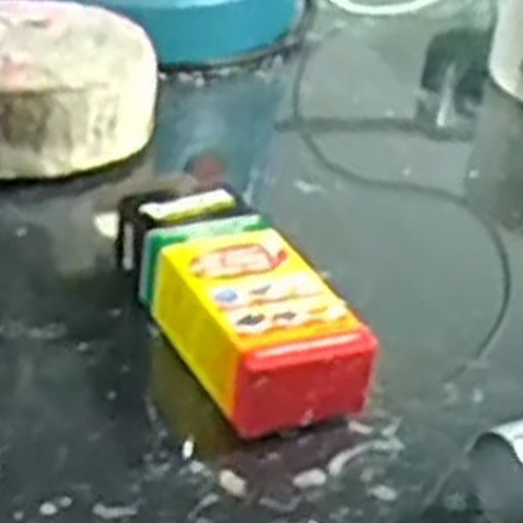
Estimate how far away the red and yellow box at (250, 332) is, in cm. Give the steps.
Edge pixels: (196, 237), (332, 419)
Physical size ≈ 6.7 cm
Size in the image = √((332 - 196)² + (419 - 237)²) = 227 px
Focal length ≈ 1200 px
Distance from the camera = focal length · physical size / size in the image = 1200 · 6.7 / 227 = 35.4 cm
